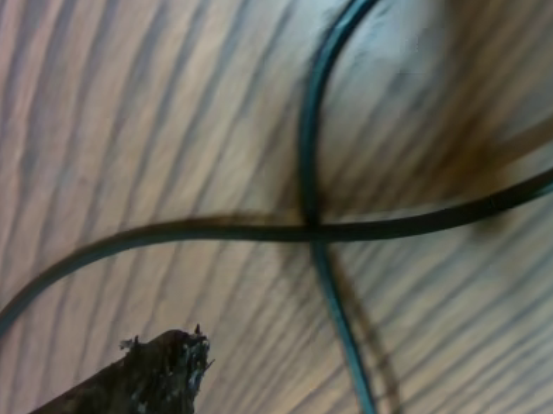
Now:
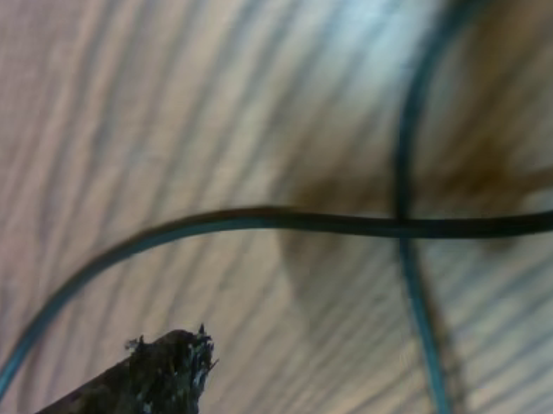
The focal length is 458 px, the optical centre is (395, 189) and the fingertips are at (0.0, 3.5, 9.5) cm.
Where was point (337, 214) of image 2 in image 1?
[255, 222]
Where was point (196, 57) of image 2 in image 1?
[108, 82]
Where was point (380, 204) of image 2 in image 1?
[293, 211]
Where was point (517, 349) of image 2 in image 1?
[438, 340]
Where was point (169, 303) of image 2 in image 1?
[112, 315]
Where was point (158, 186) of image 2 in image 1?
[88, 206]
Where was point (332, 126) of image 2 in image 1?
[240, 138]
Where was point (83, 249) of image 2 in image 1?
[25, 270]
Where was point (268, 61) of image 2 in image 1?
[175, 82]
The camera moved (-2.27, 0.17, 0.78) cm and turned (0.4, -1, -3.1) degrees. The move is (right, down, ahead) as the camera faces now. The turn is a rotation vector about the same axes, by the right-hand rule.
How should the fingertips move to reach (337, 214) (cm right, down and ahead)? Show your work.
Same point in image 1: (255, 222)
Lens distortion: small
With the camera's turn undone = (255, 222) rotated by (-0.4, 1, 3.1) degrees = (262, 218)
Shift in x = 262 - 337 = -75 px
Pixels from centre = 262 - 395 = -133 px
Depth = (focal length * move right - pixels from centre * move ahead) / shift = (458 * (-2.27) - (-133) * 0.78) / (-75) = (-1039.66 - (-103.74)) / (-75) = -935.92 / (-75) = 12.5 cm
Right of the camera = (x - centre x) * depth / focal length = (337 - 395) * 12.5 / 458 = -1.6 cm
Down from the camera = (y - centre y) * depth / focal length = (214 - 189) * 12.5 / 458 = 0.7 cm
From the fingertips = (right, down, depth) - fingertips = (-1.6, 0.7, 12.5) - (0.0, 3.5, 9.5) = (-1.6, -2.8, 3.0) cm
Between the fingers? no
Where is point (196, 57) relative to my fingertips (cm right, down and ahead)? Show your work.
Same point in image 1: (108, 82)
Lens distortion: small
With the camera's turn undone = (108, 82) rotated by (-0.4, 1, 3.1) degrees = (125, 72)
Shift in x = 125 - 196 = -71 px
Pixels from centre = 125 - 395 = -270 px
Depth = (focal length * move right - pixels from centre * move ahead) / shift = (458 * (-2.27) - (-270) * 0.78) / (-71) = (-1039.66 - (-210.6)) / (-71) = -829.06 / (-71) = 11.7 cm
Right of the camera = (x - centre x) * depth / focal length = (196 - 395) * 11.7 / 458 = -5.1 cm
Down from the camera = (y - centre y) * depth / focal length = (57 - 189) * 11.7 / 458 = -3.4 cm
From the fingertips = (right, down, depth) - fingertips = (-5.1, -3.4, 11.7) - (0.0, 3.5, 9.5) = (-5.1, -6.9, 2.2) cm
Between the fingers? no
